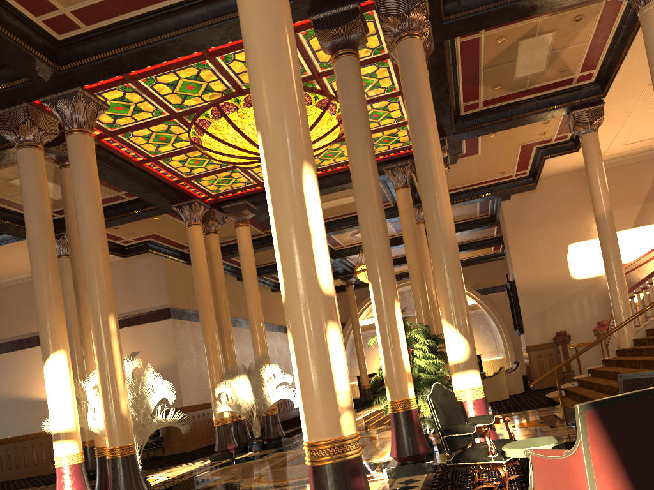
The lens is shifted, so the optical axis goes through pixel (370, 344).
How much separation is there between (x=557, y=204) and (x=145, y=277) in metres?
12.6

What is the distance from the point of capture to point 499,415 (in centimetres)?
1147

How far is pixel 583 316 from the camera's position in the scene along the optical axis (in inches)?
655

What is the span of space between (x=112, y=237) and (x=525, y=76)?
36.7 ft

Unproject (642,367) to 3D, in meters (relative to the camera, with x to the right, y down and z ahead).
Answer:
(4.29, 0.38, 8.74)

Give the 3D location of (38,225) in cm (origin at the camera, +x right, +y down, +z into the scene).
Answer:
(-473, -167, 785)

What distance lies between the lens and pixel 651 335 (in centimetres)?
1083

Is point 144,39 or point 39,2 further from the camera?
point 144,39

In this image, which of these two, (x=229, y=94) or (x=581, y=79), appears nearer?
(x=229, y=94)

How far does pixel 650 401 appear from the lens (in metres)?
3.24

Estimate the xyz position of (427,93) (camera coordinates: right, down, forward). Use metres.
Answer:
(0.66, -3.11, 6.88)

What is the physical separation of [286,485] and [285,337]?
19.3 metres

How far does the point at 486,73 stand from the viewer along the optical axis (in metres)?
9.82

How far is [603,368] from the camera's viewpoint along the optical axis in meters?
10.7

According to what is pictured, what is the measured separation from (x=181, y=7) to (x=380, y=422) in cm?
1046

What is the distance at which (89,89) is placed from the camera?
821 cm

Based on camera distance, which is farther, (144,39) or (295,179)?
(144,39)

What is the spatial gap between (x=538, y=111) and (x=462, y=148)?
7.46 feet

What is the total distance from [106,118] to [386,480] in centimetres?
746

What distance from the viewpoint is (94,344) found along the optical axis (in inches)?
300

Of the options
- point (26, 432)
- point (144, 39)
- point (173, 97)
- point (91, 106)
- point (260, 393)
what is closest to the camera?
point (144, 39)

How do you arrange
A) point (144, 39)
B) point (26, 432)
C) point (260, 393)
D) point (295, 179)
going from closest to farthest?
1. point (295, 179)
2. point (144, 39)
3. point (260, 393)
4. point (26, 432)

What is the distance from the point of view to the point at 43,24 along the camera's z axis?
6.78 metres
